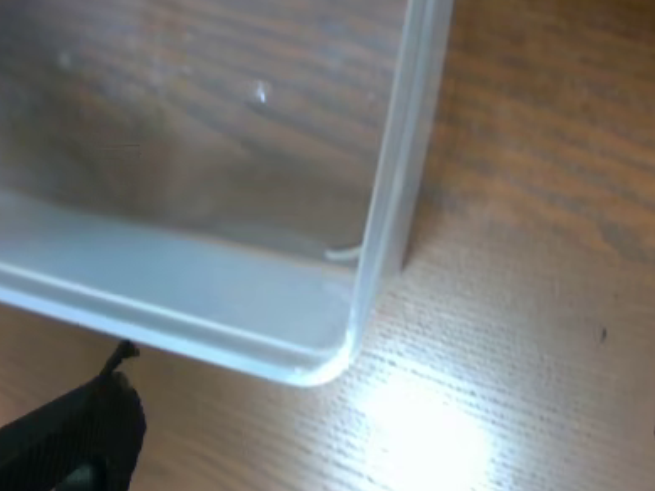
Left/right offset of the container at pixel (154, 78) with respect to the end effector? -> 130 millimeters left.
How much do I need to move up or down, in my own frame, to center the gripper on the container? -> 19 millimeters up.
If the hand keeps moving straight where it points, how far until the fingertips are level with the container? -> About 220 millimeters.
